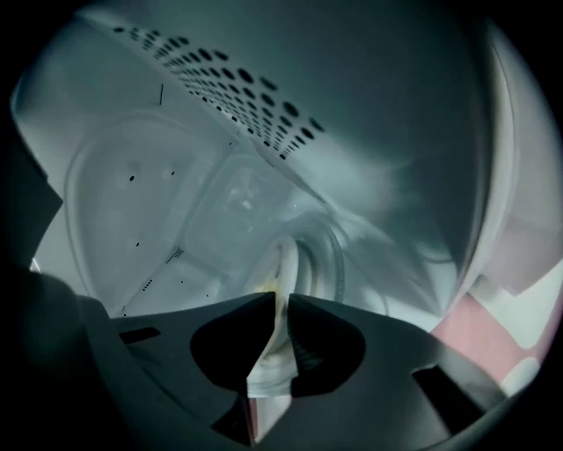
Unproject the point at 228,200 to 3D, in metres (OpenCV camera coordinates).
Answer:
(-0.104, -0.046, 0.246)

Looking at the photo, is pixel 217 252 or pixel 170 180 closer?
pixel 170 180

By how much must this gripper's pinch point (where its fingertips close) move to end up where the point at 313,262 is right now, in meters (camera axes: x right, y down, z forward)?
(0.042, -0.011, 0.031)

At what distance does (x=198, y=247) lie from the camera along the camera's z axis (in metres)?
0.278

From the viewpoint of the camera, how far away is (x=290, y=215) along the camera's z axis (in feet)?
0.859

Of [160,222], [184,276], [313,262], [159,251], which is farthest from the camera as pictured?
[184,276]

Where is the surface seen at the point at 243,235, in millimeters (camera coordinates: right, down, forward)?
(-83, 25, 281)

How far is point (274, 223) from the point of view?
0.902 ft

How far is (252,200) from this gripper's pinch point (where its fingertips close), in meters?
0.183

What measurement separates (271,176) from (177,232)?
22.1 centimetres

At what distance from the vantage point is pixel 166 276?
21.0cm

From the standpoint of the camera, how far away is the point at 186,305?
8.20 inches

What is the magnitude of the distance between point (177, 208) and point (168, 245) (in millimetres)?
91

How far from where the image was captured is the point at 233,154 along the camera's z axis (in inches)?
8.35

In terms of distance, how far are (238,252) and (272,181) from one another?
17.5cm

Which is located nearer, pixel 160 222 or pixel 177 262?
pixel 160 222

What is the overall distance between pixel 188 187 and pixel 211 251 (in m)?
0.161

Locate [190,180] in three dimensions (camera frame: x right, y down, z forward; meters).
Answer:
(-0.142, -0.068, 0.178)

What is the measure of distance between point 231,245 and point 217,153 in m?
0.190

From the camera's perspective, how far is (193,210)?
23.9 centimetres

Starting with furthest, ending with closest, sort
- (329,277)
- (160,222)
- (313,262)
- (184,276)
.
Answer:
(184,276)
(160,222)
(313,262)
(329,277)

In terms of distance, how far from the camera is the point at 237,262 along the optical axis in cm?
30.6

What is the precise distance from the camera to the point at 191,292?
23.5 centimetres

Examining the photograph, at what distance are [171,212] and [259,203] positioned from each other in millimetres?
157

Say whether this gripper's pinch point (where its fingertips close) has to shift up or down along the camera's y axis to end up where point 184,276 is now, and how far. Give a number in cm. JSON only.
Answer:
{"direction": "down", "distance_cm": 6.3}

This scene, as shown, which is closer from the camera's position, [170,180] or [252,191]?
[170,180]

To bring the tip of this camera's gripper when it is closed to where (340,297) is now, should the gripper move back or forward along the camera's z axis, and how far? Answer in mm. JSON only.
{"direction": "back", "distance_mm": 20}
